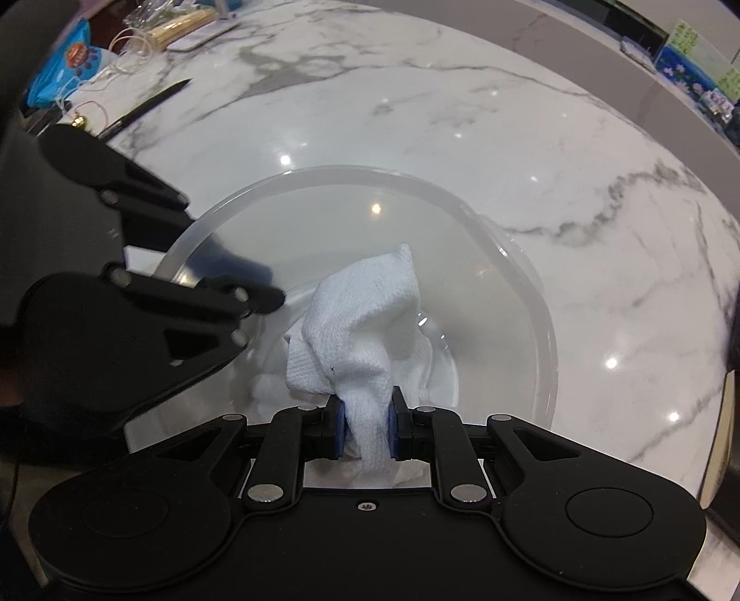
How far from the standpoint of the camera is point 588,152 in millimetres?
268

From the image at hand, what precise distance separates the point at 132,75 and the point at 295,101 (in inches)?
11.90

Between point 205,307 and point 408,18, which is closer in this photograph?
point 205,307

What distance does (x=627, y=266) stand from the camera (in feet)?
0.719

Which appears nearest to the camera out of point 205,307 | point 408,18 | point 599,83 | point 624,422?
point 205,307

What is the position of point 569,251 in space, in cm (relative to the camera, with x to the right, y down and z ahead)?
(14.7, -4.4, 22.0)

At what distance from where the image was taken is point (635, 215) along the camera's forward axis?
0.242m

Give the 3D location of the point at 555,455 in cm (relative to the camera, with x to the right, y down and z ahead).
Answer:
(4.6, 3.5, 7.0)

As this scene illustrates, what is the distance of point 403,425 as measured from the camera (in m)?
0.102

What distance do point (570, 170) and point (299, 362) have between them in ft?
0.935

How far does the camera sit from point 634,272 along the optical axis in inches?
8.58

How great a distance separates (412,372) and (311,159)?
18.3 centimetres

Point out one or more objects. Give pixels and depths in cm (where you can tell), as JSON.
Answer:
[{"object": "blue packet", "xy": [70, 70]}, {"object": "white cloth", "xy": [361, 333], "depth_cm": 11.7}, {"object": "pen", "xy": [144, 109], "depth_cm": 26.7}]

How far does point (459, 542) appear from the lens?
0.144ft

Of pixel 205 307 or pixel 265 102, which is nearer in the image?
pixel 205 307

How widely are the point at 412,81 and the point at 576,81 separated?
1142mm

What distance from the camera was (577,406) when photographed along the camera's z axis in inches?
7.05

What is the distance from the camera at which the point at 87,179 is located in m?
0.089
